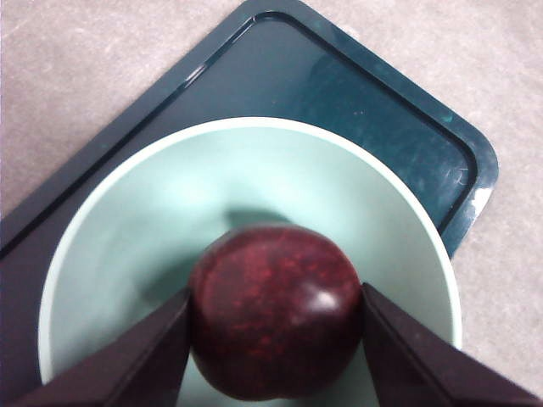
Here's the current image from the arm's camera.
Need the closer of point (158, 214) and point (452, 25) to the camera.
Going with point (158, 214).

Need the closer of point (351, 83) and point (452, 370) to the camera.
Going with point (452, 370).

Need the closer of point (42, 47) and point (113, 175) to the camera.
Going with point (113, 175).

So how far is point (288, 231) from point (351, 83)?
It's about 12.5 cm.

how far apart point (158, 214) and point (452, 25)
The distance is about 20.8 cm.

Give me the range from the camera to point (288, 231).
Approximately 11.4 cm.

